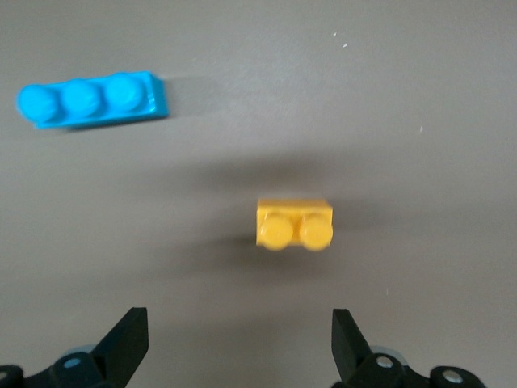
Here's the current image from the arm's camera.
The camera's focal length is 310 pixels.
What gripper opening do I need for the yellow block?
Approx. 6.0 centimetres
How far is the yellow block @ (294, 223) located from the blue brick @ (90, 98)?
Approx. 17.9 centimetres
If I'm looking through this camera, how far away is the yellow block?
Approx. 25.5 centimetres
